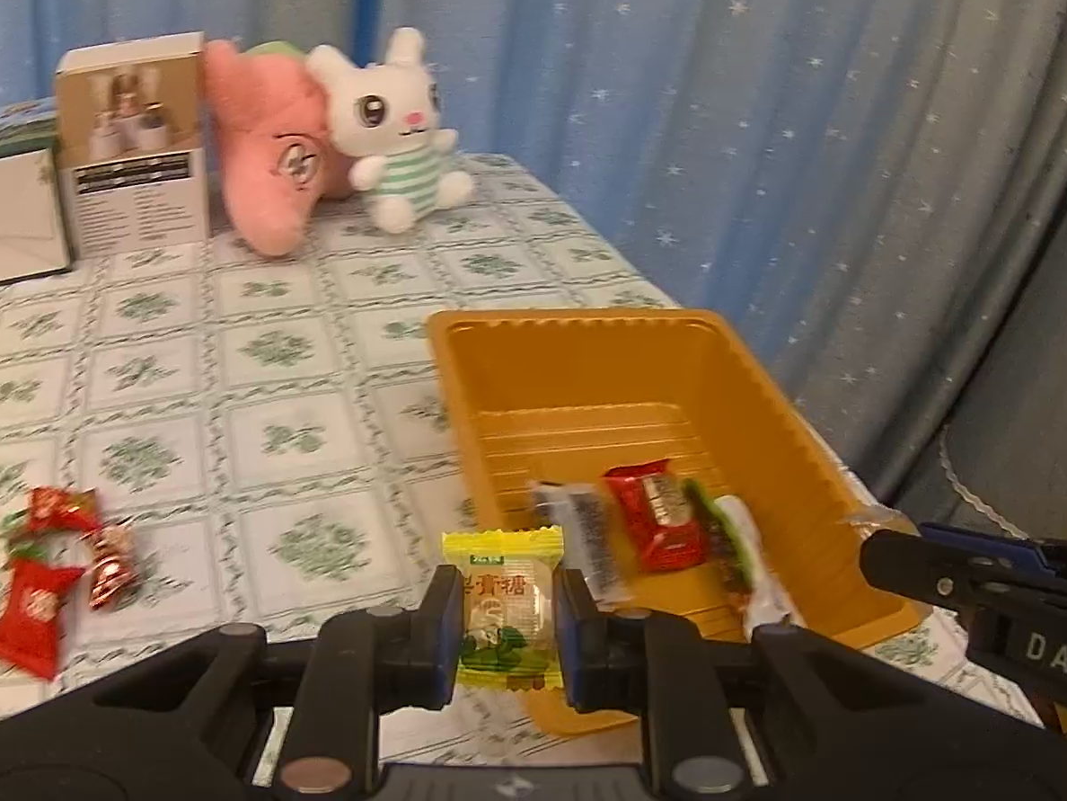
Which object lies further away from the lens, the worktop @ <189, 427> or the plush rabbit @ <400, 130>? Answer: plush rabbit
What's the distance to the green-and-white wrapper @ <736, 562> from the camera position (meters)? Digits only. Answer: 0.358
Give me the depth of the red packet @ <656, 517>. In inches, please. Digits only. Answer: 14.4
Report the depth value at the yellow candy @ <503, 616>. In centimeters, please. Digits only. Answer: 14.7
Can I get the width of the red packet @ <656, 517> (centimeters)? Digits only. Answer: 3.9
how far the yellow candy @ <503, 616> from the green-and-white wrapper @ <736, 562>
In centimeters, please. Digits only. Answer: 24.9
